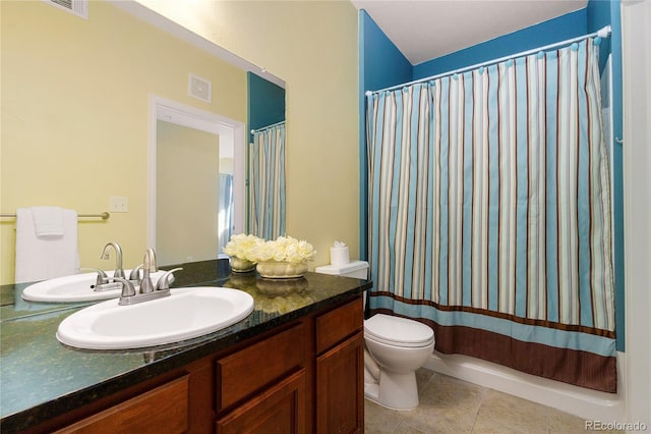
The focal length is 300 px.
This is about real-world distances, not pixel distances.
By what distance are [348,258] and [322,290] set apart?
92 centimetres

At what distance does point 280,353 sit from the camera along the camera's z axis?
888 mm

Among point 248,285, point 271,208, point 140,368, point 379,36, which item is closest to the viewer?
point 140,368

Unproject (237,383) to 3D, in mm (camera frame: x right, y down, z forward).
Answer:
(-221, 418, 760)

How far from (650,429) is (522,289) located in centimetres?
77

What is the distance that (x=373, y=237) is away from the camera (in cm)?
228

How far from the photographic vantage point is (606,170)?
1560 millimetres

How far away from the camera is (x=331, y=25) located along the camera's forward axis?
2.04 metres

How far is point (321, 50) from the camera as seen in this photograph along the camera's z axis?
6.45 ft

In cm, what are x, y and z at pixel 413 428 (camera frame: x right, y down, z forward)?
(45, 109, 156)

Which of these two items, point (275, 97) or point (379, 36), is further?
point (379, 36)

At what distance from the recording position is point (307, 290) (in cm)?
115

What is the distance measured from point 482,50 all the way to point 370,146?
143 cm

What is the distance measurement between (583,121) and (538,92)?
0.94 feet

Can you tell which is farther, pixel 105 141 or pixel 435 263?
pixel 435 263

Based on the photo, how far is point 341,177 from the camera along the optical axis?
2.16m

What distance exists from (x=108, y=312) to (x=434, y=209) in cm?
183

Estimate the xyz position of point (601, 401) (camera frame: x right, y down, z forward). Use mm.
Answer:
(1457, 974, 1597)

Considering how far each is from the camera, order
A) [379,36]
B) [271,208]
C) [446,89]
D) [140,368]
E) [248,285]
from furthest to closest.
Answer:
[379,36]
[446,89]
[271,208]
[248,285]
[140,368]

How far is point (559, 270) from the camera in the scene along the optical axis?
166 centimetres

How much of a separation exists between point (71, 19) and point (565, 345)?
2.54m

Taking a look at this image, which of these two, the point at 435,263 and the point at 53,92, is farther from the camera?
the point at 435,263

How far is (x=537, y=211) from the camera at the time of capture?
67.9 inches
